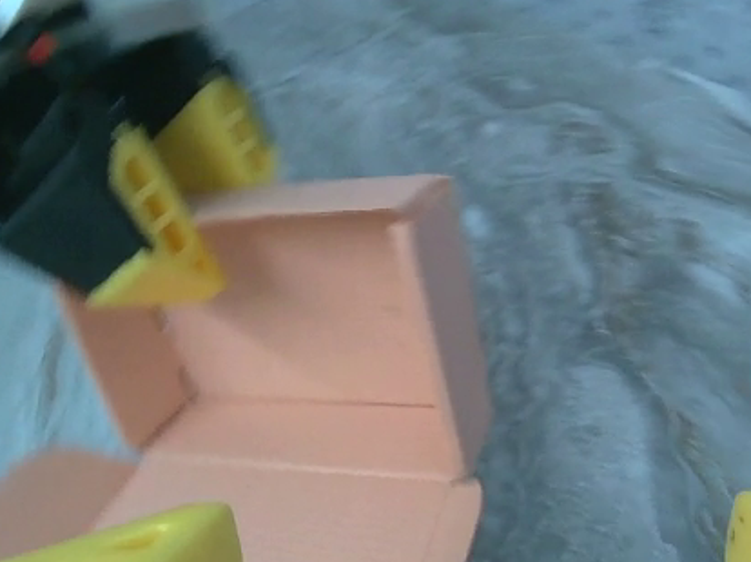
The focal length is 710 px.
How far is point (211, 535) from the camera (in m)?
0.085
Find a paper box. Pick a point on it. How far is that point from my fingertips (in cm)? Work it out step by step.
Where the fingertips would meet: pixel (483, 531), depth ≈ 9.3 cm
Paper box: pixel (320, 318), depth ≈ 28.0 cm
Ahead = object depth - fingertip depth = 28.0 - 9.3 = 18.7 cm
Right of the fingertips ≈ -6.3 cm
Down from the fingertips ≈ -1.4 cm
Distance = √(ahead² + right² + down²) = √(18.7² + (-6.3)² + (-1.4)²) = 19.8 cm
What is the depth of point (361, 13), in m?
0.722
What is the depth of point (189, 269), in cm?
23.3
